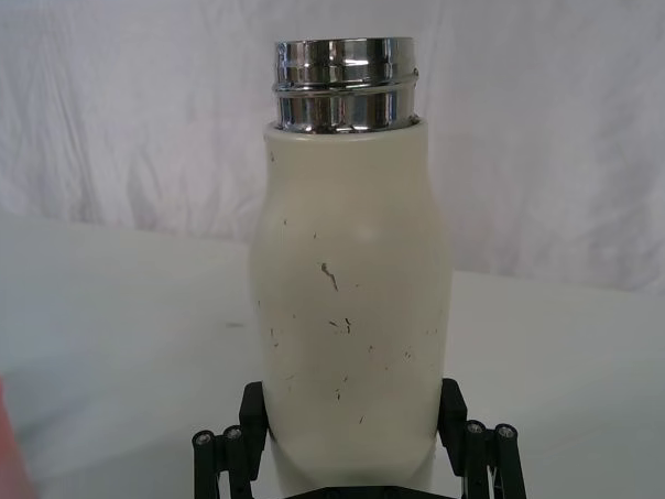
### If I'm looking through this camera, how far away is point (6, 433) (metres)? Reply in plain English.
Looking through the camera, point (6, 433) is about 0.206 m away.

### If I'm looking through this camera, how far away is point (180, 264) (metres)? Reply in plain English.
Looking through the camera, point (180, 264) is about 0.519 m away.

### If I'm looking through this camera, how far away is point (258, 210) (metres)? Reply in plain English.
Looking through the camera, point (258, 210) is about 0.618 m away.

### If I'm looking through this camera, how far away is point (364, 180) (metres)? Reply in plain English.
Looking through the camera, point (364, 180) is about 0.111 m away.

